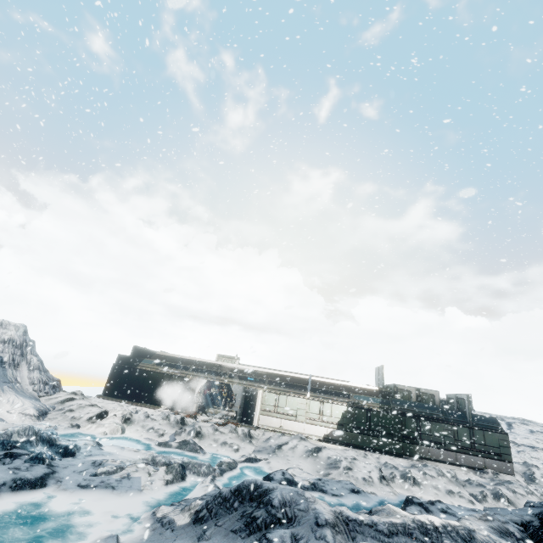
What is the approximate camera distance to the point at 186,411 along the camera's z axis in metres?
22.2

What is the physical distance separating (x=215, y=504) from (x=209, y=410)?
22.7m

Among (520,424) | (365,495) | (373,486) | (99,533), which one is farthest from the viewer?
(520,424)

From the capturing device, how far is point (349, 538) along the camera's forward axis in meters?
6.64

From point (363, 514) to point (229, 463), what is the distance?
846cm

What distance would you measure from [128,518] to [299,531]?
5377 mm

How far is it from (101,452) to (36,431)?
298cm

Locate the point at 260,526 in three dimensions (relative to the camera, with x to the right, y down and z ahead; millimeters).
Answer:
(-286, 6364, 6777)

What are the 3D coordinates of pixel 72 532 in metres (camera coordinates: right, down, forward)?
(-5.32, 6.97, 7.26)

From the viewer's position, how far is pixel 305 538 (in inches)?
246

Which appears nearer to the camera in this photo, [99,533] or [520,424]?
[99,533]

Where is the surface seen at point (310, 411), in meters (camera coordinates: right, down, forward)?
(3.15, 11.13, 21.66)

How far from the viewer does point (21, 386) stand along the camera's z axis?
19.5 m

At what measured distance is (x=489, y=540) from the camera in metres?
7.51

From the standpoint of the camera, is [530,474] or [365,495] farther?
[530,474]

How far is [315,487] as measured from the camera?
1289 cm

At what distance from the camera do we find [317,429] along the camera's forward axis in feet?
69.2

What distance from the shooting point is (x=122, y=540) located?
275 inches

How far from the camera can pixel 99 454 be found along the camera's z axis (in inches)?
496

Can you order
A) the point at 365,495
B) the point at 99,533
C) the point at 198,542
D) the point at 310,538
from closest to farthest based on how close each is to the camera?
the point at 310,538
the point at 198,542
the point at 99,533
the point at 365,495

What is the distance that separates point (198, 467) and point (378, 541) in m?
8.74

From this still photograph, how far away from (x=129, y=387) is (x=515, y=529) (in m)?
25.8
